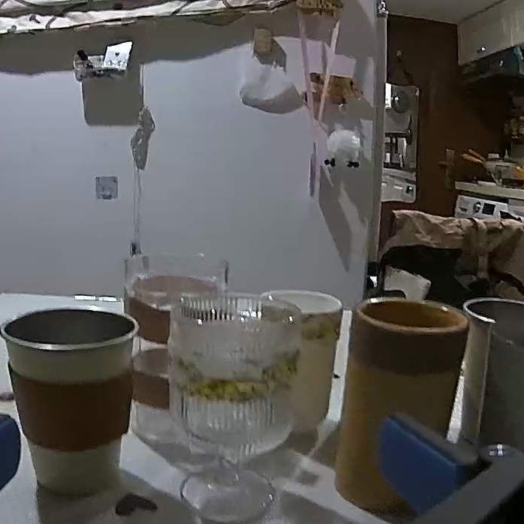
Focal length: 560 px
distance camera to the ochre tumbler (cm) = 29
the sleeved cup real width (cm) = 7
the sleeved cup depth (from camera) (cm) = 31
